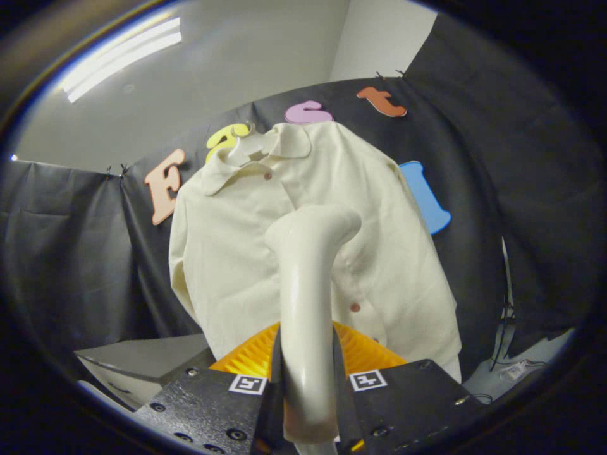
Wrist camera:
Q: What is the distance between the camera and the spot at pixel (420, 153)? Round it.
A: 0.67 m
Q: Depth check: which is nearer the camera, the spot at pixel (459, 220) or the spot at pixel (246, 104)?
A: the spot at pixel (459, 220)
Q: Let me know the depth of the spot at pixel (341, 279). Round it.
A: 0.27 m
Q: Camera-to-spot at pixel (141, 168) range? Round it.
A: 0.80 m
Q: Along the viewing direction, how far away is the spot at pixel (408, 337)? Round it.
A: 0.23 m
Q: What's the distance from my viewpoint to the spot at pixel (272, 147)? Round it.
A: 0.36 m
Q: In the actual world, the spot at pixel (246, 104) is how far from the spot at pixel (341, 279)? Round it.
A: 1.03 m
